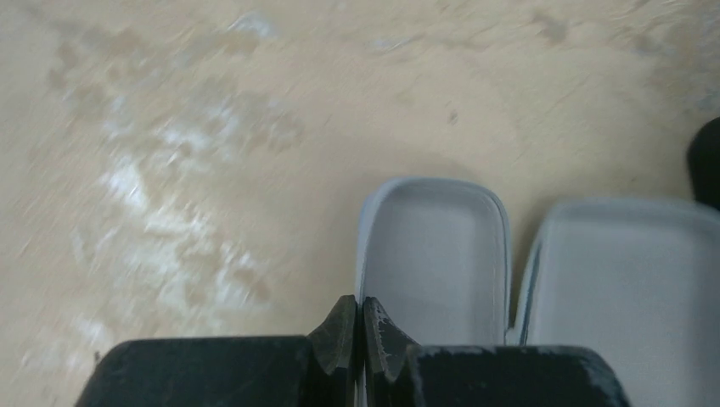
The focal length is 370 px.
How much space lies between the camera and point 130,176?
0.177 metres

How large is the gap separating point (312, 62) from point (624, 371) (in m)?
0.225

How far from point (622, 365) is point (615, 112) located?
0.135 metres

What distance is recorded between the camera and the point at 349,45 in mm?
191

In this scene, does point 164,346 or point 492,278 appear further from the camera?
point 492,278

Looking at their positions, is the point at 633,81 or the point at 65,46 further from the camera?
the point at 633,81

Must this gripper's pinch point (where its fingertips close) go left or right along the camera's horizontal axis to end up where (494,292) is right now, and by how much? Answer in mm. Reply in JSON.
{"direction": "right", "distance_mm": 66}

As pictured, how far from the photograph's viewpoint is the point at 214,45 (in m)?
0.184

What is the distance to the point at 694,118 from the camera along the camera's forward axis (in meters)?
0.205

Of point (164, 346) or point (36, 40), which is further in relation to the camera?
point (36, 40)

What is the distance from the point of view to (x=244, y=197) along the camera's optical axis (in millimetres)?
181

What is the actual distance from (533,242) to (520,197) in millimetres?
24

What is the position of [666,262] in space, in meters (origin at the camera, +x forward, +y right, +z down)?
(0.188, 0.155, 0.028)

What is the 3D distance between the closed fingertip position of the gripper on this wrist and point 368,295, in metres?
0.031

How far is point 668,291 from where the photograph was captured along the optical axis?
0.187 m

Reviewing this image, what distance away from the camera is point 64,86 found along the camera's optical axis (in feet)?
0.578

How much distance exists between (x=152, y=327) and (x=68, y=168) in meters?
0.086

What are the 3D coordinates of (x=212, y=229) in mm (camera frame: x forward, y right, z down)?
(179, -75, 10)

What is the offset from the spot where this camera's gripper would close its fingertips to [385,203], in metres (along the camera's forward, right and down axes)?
(0.034, 0.012, -0.039)

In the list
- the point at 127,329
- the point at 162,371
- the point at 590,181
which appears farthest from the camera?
the point at 590,181

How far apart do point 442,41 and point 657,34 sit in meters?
0.126

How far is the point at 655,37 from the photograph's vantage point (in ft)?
0.679

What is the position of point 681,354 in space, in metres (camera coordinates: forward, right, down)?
(0.187, 0.161, 0.075)

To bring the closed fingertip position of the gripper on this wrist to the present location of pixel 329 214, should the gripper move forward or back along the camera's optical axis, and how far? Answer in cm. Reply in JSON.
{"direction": "forward", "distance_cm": 3.8}

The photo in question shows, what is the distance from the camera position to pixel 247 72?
0.185 m

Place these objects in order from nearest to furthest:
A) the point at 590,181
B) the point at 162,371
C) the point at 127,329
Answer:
the point at 162,371 → the point at 127,329 → the point at 590,181

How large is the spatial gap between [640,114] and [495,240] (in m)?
0.114
